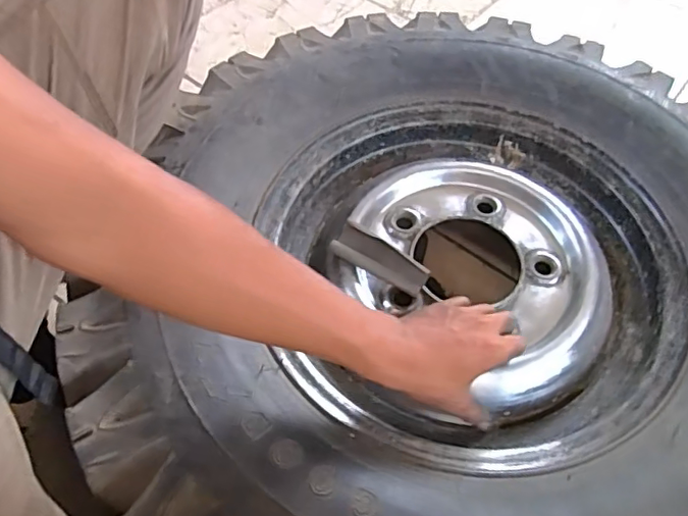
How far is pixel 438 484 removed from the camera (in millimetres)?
442

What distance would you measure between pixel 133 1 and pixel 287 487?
0.41 m

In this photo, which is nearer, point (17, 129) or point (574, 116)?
point (17, 129)

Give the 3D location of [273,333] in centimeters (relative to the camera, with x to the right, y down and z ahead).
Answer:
(-4.8, 5.3, 39.9)

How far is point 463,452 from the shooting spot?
471mm

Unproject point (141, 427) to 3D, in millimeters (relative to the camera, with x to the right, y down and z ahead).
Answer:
(-157, 132, 455)

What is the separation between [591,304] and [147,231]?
42.0cm

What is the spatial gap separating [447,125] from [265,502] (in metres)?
0.48

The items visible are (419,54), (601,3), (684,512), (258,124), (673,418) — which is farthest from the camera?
(601,3)

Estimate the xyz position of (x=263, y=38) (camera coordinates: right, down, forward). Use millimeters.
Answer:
(-147, -404, 1060)

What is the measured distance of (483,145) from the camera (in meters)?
0.70

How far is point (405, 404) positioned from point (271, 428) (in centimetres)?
14.5

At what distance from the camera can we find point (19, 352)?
17.94 inches

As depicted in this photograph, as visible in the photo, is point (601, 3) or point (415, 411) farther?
point (601, 3)

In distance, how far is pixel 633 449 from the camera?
44.6 centimetres

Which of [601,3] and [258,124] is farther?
[601,3]

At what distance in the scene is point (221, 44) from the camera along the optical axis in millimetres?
1047

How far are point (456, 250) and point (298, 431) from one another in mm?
416

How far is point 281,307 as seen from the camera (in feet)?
1.24

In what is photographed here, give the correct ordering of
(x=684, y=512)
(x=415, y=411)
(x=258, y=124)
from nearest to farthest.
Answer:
1. (x=684, y=512)
2. (x=415, y=411)
3. (x=258, y=124)

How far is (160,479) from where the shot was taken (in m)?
0.43

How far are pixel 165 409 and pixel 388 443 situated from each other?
0.18m

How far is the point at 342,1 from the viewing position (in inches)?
43.94
